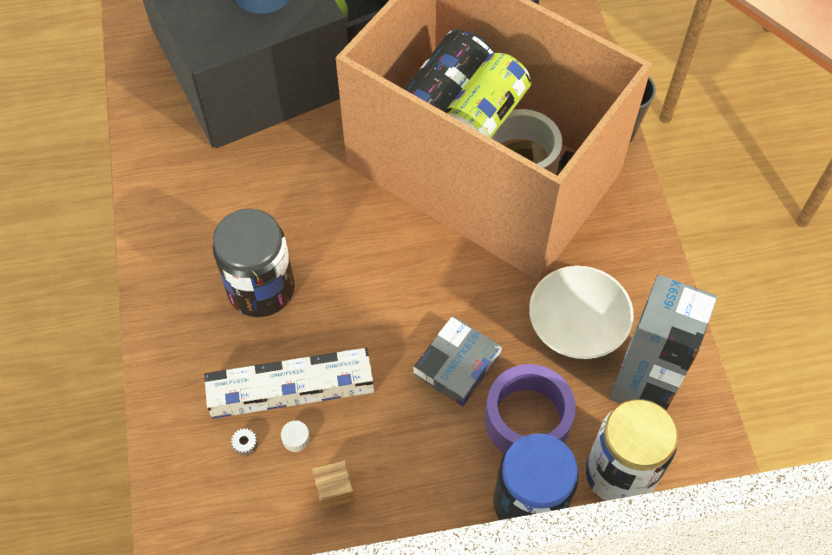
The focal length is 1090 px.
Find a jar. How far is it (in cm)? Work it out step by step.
Location: (490, 94)
Edges: (468, 124), (517, 60)
Apparent span = sqrt((517 - 468)^2 + (124 - 60)^2) = 81 px
Physical span: about 9.9 cm
Depth = focal length * physical span / apparent span = 1090 * 9.9 / 81 = 133.2 cm
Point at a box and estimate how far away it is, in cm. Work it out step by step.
Location: (289, 382)
Edges: (206, 396), (370, 370)
Apparent span = sqrt((370 - 206)^2 + (396 - 370)^2) = 166 px
Physical span: about 19.0 cm
Depth = focal length * physical span / apparent span = 1090 * 19.0 / 166 = 124.8 cm
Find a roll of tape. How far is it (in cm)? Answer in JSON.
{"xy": [528, 381], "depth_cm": 126.6}
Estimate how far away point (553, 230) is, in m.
1.260
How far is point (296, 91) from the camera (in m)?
1.434
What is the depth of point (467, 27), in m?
1.385
